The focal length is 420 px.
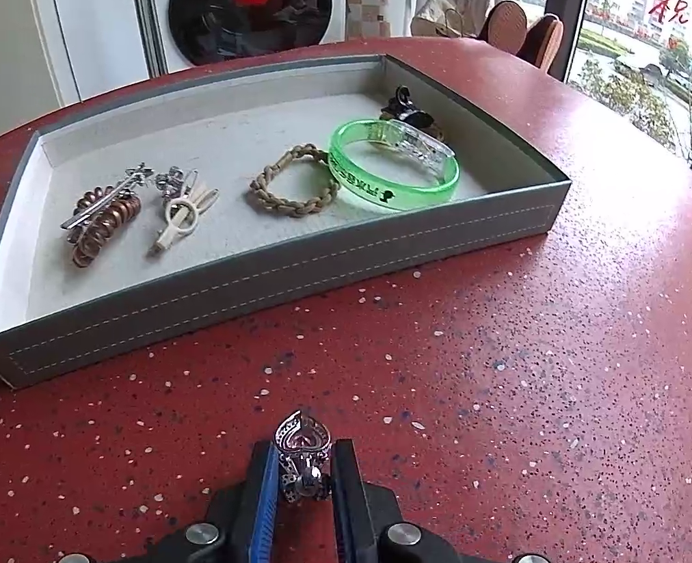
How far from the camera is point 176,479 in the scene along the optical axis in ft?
0.398

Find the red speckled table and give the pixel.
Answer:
[540, 425]

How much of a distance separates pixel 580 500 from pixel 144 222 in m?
0.238

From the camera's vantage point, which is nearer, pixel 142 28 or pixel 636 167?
pixel 636 167

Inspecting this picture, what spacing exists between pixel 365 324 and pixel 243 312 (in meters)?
0.050

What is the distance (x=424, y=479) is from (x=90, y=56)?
135.1 centimetres

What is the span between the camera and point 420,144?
0.246 m

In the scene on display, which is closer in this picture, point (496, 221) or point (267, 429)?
point (267, 429)

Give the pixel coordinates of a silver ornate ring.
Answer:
(302, 452)

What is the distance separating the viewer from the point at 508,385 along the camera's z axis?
15.6 cm

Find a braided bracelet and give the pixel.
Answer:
(294,182)

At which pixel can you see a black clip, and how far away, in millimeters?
(407, 107), 272 millimeters

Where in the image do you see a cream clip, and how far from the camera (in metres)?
(181, 213), 0.200 metres

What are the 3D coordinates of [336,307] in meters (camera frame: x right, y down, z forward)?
(-0.004, 0.011, 0.177)

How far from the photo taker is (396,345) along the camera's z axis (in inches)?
6.51

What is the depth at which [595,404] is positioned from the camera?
0.496ft

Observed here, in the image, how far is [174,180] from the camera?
0.211 m

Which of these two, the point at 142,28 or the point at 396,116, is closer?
the point at 396,116

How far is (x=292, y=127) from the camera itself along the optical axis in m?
0.285

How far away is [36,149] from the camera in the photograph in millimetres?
233

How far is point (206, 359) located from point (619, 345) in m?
0.190

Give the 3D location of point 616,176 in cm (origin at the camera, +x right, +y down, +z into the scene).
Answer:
(22.7, -9.6, 29.5)

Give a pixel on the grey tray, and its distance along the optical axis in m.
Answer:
[273, 305], 0.172 m
